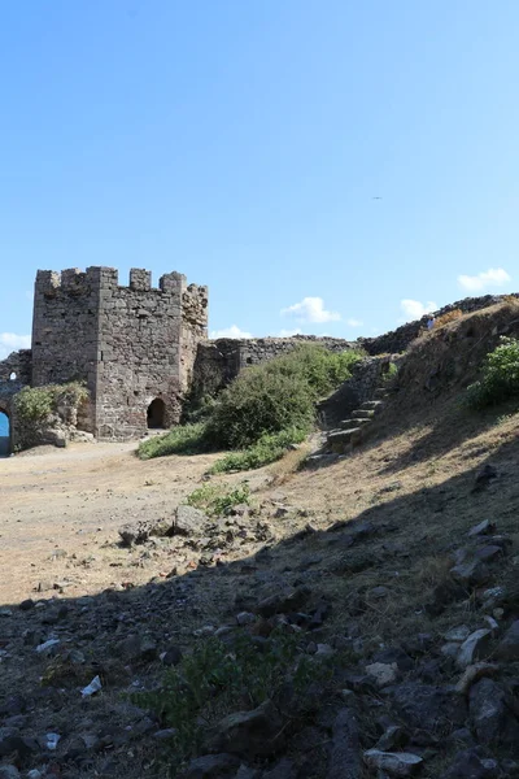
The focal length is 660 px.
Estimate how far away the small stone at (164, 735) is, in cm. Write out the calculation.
Opposite edges: (152, 735), (176, 735)
Physical size ~ 10.8 cm
Size in pixels = 176 - 152 = 24 px
Distance = focal length * physical size / size in pixels = 660 * 10.8 / 24 = 297.0 cm
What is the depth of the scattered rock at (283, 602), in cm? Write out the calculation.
Opposite edges: (256, 612), (311, 593)
Physical size ~ 38.7 cm
Size in pixels = sqrt((311 - 256)**2 + (612 - 593)**2) = 58 px
Distance = focal length * physical size / size in pixels = 660 * 38.7 / 58 = 440.4 cm
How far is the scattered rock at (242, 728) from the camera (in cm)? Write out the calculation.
Opposite edges: (207, 748), (285, 719)
Physical size ~ 34.7 cm
Size in pixels = sqrt((285 - 207)**2 + (748 - 719)**2) = 83 px
Distance = focal length * physical size / size in pixels = 660 * 34.7 / 83 = 275.9 cm
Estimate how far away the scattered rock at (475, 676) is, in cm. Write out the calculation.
Opposite edges: (456, 692), (495, 664)
Physical size ~ 20.9 cm
Size in pixels = sqrt((495 - 456)**2 + (692 - 664)**2) = 48 px
Distance = focal length * physical size / size in pixels = 660 * 20.9 / 48 = 287.4 cm
